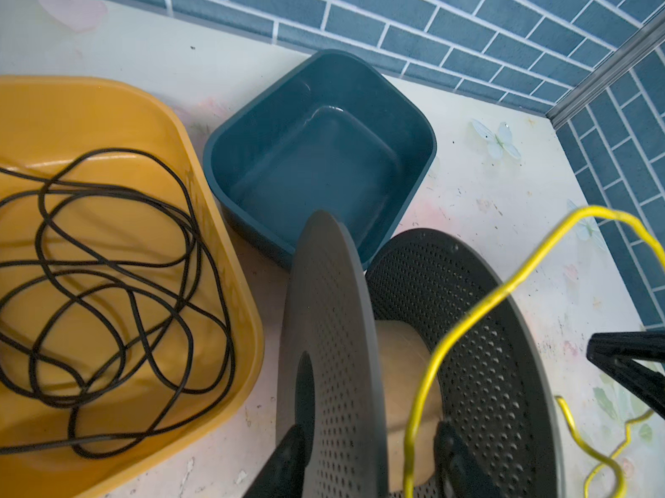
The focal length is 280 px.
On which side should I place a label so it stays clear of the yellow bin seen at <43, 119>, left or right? right
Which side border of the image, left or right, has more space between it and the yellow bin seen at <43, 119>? right
